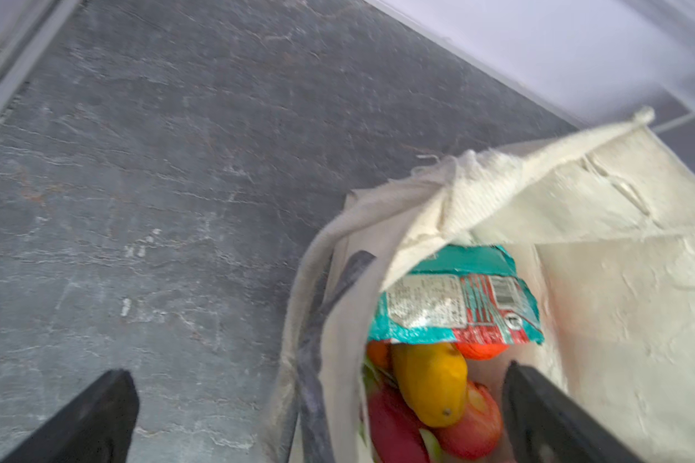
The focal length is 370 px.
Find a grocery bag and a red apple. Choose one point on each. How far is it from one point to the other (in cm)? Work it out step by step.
Grocery bag: at (688, 346), depth ≈ 26.9 cm
Red apple: at (469, 438), depth ≈ 30.7 cm
Gap across the image ≈ 16.6 cm
Depth gap = 30.7 − 26.9 = 3.8 cm
Distance = √(gap across the image² + depth gap²) = √(16.6² + 3.8²) = 17.0 cm
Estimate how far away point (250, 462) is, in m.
0.336
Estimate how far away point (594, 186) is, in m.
0.208
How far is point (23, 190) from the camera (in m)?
0.337
